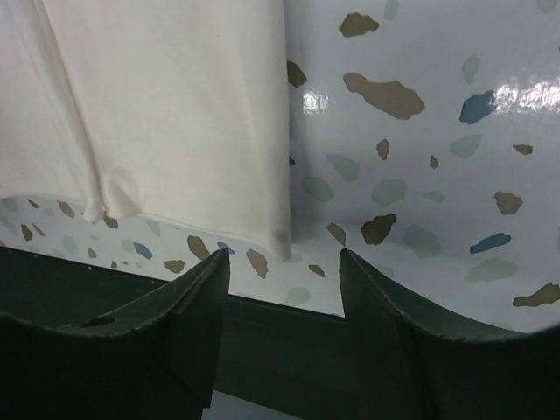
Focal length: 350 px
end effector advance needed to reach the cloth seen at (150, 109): 67 mm
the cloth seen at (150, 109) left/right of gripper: Left
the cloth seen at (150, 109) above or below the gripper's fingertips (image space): Above
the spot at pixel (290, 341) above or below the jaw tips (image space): Below
